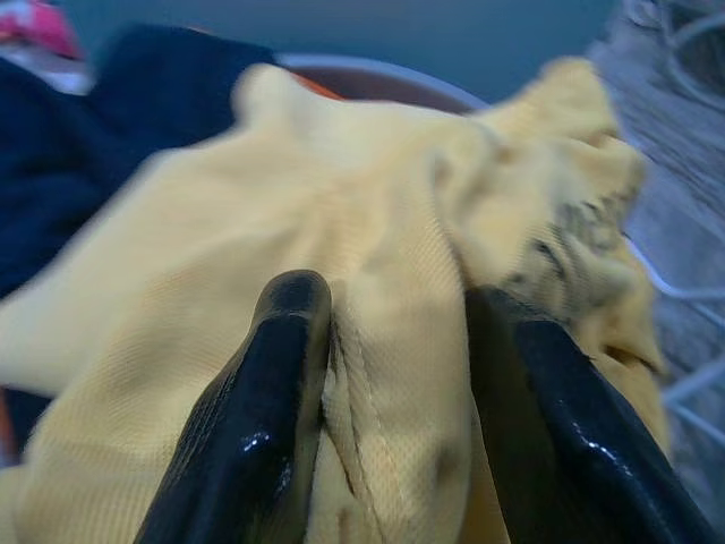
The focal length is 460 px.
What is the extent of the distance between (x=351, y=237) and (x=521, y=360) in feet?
0.18

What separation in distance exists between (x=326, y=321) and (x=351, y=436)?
21 millimetres

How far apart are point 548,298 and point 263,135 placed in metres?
0.10

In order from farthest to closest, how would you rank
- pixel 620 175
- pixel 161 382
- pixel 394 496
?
1. pixel 620 175
2. pixel 161 382
3. pixel 394 496

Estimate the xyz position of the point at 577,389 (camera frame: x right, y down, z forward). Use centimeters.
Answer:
(2.9, 1.6, 6.2)

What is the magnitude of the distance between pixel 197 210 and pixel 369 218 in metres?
0.05

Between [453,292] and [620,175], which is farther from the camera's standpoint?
[620,175]

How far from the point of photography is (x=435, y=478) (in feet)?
0.24

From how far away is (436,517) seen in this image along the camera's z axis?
0.235 feet

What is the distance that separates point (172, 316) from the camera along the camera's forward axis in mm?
98

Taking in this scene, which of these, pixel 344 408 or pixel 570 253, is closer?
pixel 344 408

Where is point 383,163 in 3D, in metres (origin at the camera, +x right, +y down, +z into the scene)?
(0.006, -0.031, 0.133)

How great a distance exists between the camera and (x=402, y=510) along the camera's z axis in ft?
0.23

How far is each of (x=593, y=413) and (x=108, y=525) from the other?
7.4cm

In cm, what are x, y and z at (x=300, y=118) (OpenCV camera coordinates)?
(-2.1, -5.3, 15.9)

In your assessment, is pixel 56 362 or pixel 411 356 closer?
pixel 411 356

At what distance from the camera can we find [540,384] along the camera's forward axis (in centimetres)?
6.4

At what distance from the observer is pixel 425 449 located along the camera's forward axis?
7.3 centimetres

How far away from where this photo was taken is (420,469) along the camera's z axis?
7.2cm

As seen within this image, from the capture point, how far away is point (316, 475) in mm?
72

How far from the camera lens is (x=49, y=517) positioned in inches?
2.91

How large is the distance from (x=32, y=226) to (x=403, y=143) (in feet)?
0.43

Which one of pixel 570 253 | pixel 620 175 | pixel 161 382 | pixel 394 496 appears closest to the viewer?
pixel 394 496
